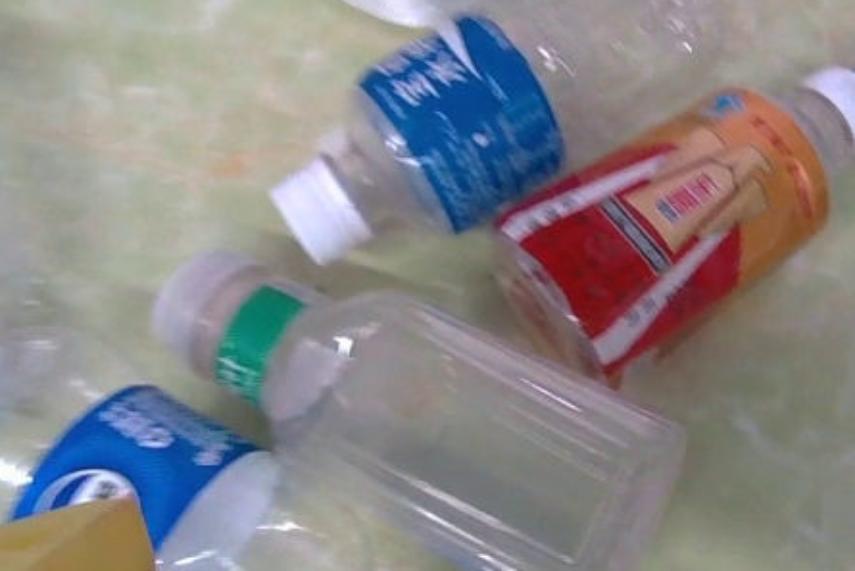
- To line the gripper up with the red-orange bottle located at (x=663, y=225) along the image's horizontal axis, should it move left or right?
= right
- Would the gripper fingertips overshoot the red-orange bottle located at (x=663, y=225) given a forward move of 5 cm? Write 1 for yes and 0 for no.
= 0
